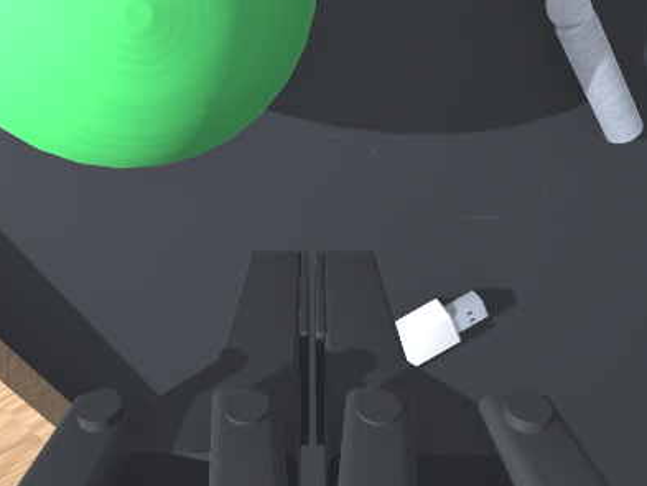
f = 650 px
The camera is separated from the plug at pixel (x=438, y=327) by 21.4 centimeters.
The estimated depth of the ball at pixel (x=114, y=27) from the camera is 8.3 centimeters.
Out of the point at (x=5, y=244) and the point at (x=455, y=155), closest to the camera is the point at (x=5, y=244).
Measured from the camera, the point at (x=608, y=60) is 18.0 centimeters away.
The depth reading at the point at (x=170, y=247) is 17.8 centimeters.
